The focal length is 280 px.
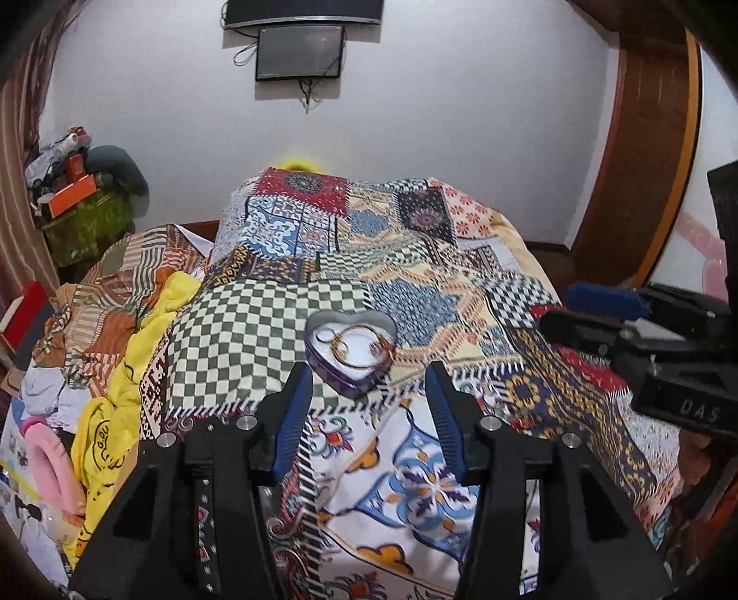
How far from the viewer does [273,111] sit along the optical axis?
3.615 feet

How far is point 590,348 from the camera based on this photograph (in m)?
0.102

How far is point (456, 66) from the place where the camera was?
3.467 ft

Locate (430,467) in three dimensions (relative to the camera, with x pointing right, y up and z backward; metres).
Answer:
(0.046, -0.129, -0.184)

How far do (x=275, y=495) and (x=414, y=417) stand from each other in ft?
0.440

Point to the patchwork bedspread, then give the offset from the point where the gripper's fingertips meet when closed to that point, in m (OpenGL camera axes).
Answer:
[240, 342], offset (-0.142, -0.014, -0.156)

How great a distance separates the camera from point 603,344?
0.315 feet

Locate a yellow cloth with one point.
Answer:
(116, 416)

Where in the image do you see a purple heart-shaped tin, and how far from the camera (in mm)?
(365,386), 269 mm

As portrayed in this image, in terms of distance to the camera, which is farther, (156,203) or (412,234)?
(156,203)

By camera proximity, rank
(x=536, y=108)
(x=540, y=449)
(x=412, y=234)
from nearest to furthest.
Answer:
(x=540, y=449)
(x=412, y=234)
(x=536, y=108)

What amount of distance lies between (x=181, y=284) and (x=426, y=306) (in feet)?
1.538

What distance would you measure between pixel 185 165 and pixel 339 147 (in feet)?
2.756

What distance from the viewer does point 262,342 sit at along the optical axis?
0.980 feet

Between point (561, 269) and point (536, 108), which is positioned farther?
point (561, 269)

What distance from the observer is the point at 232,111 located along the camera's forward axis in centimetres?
104.4

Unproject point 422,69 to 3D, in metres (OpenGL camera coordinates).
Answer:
(0.262, 1.139, -1.063)

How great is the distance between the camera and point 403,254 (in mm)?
485

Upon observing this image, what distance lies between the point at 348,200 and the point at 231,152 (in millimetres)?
918

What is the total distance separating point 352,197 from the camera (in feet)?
2.434
